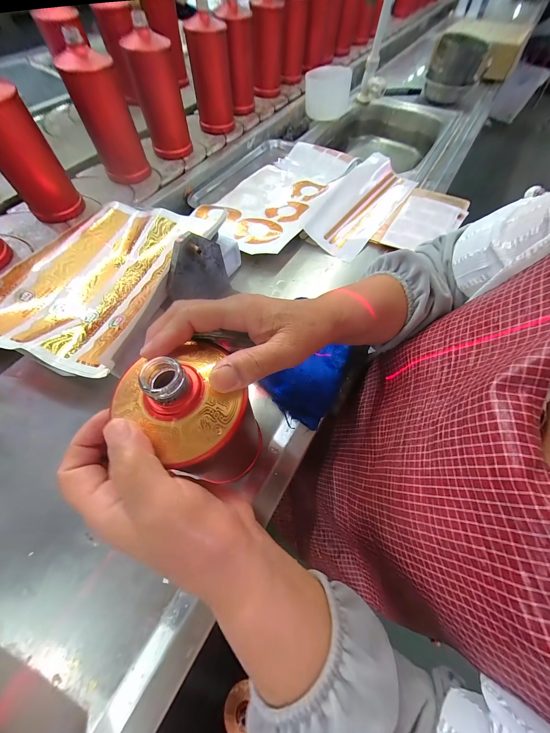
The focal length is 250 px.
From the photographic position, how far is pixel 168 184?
53.0 centimetres

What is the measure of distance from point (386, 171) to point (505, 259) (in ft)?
1.72

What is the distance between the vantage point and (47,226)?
0.46 meters

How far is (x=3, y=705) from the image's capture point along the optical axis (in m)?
0.21

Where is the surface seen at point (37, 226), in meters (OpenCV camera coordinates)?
(-0.437, -0.258, 0.464)

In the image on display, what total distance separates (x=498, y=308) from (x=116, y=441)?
10.80 inches

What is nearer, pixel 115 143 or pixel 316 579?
pixel 316 579

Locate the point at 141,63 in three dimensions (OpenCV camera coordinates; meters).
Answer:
(-0.250, -0.565, 0.470)

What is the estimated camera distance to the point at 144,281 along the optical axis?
0.37m

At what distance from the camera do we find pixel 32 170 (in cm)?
41.2

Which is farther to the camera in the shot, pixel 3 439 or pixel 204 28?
pixel 204 28

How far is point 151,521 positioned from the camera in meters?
0.12

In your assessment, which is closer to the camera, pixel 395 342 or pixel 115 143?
pixel 395 342

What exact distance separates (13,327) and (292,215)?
19.44 inches

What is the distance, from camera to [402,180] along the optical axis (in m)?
0.59

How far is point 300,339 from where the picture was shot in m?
0.17

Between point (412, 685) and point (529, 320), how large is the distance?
254 mm

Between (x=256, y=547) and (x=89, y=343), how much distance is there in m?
0.30

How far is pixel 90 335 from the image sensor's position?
321 millimetres

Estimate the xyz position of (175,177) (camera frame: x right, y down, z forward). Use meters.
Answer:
(-0.220, -0.417, 0.558)

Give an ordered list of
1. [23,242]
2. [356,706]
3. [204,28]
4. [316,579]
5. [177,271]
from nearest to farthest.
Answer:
[356,706] → [316,579] → [177,271] → [23,242] → [204,28]

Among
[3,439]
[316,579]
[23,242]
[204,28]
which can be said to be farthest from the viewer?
[204,28]

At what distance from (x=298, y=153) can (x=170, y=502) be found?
0.79 m
